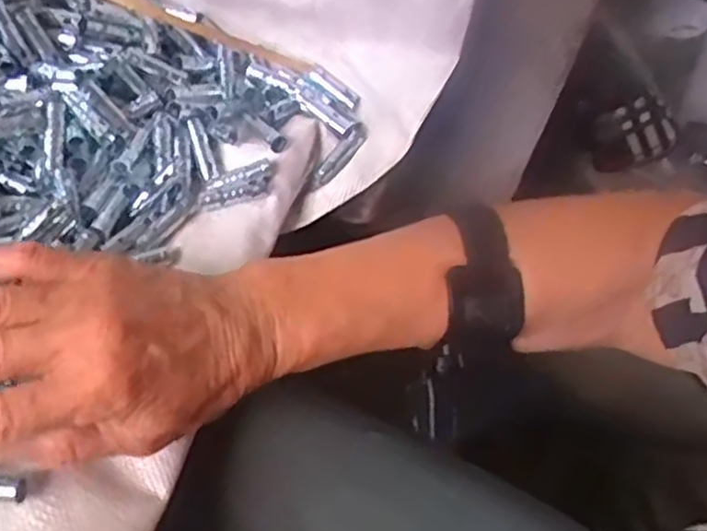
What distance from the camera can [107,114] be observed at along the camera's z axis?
15.50 inches

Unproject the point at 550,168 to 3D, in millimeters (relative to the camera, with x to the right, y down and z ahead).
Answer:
(209, -104, 781)

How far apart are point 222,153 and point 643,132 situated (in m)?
0.438

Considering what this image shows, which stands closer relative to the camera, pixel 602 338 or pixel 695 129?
pixel 602 338

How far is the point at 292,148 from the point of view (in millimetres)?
426

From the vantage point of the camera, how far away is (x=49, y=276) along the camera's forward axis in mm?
303

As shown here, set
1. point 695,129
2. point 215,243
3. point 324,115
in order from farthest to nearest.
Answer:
point 695,129, point 324,115, point 215,243

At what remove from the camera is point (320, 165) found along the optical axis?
1.460 ft

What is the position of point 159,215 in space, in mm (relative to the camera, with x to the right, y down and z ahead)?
(-109, -28, 398)

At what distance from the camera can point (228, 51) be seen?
453 millimetres

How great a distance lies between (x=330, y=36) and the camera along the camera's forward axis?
0.441 meters

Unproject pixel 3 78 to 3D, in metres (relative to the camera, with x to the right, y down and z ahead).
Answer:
(-0.191, -0.101, 0.375)

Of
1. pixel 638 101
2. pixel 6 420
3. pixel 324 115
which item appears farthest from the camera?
pixel 638 101

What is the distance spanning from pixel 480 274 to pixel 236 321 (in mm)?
119

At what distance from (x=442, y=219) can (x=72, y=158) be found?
0.205m

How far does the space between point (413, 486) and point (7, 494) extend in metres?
0.202

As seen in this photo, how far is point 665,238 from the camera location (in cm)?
35.3

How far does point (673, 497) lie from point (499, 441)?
19.6cm

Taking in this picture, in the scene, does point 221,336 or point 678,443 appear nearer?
point 221,336

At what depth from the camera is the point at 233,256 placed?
1.282 ft

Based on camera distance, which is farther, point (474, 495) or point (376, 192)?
point (376, 192)

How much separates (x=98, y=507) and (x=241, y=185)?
18.2 cm

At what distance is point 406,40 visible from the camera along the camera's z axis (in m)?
0.427
